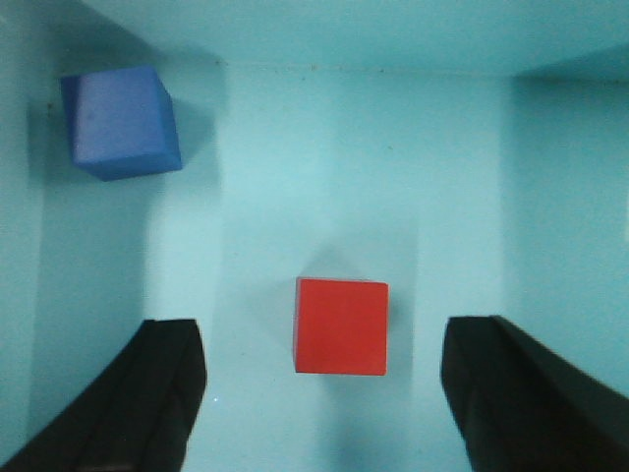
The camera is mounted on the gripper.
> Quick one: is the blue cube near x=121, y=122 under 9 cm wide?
yes
